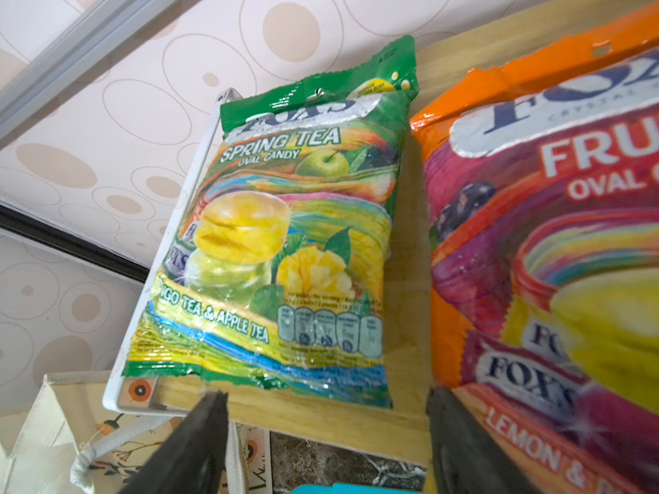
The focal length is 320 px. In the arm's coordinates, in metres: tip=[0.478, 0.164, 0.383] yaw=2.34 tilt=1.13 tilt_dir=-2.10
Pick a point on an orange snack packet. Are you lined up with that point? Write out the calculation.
Orange snack packet: at (613, 247)
Where the gripper would land if lowered vertically: (368, 415)
Gap right in the picture ≈ 0.079 m
Gap up in the picture ≈ 0.027 m
Picture right, in the arm's axes = (cos(yaw), sin(yaw)) = (cos(2.34), sin(2.34)) = (-0.696, 0.718)
Picture up, in the arm's axes = (-sin(yaw), cos(yaw)) = (-0.718, -0.696)
Move = gap right · picture right + gap up · picture up = 0.079 · (-0.696, 0.718) + 0.027 · (-0.718, -0.696) = (-0.074, 0.038) m
Goal = tip + move = (0.478, 0.164) + (-0.074, 0.038) = (0.404, 0.202) m
Length of the move = √((-0.074)² + 0.038²) = 0.083 m
Lined up (within 0.02 m)? 0.083 ≥ 0.02, so no
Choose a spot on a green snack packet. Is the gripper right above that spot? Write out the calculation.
Green snack packet: at (282, 247)
Where the gripper would land if lowered vertically: (368, 415)
Gap right in the picture ≈ -0.016 m
Gap up in the picture ≈ 0.052 m
Picture right, in the arm's axes = (cos(yaw), sin(yaw)) = (cos(2.34), sin(2.34)) = (-0.696, 0.718)
Picture up, in the arm's axes = (-sin(yaw), cos(yaw)) = (-0.718, -0.696)
Move = gap right · picture right + gap up · picture up = -0.016 · (-0.696, 0.718) + 0.052 · (-0.718, -0.696) = (-0.026, -0.048) m
Goal = tip + move = (0.478, 0.164) + (-0.026, -0.048) = (0.452, 0.116) m
Length of the move = √((-0.026)² + (-0.048)²) = 0.055 m
Lined up (within 0.02 m)? 0.055 ≥ 0.02, so no
